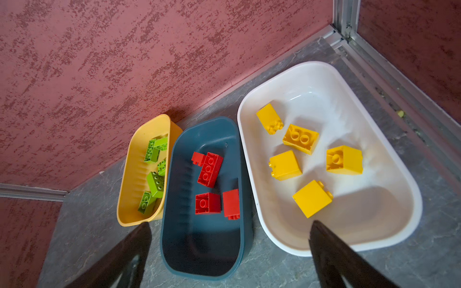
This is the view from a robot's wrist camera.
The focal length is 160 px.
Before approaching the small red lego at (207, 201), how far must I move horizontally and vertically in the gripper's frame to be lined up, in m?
left by 0.03 / down by 0.14

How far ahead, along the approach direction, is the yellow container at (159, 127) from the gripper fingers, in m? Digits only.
0.37

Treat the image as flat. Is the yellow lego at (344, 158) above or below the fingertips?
above

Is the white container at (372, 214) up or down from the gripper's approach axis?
down

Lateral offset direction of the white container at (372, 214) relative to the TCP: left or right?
right

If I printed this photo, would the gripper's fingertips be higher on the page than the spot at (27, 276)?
yes

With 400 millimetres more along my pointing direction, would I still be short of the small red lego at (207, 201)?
no

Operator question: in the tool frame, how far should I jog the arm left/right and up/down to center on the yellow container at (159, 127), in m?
left by 0.19 / down by 0.09

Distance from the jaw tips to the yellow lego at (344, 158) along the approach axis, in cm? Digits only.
12

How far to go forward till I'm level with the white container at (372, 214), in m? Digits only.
0.08

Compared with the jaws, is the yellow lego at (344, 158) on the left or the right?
right

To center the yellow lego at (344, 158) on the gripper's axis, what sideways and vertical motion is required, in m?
right by 0.16 / down by 0.03

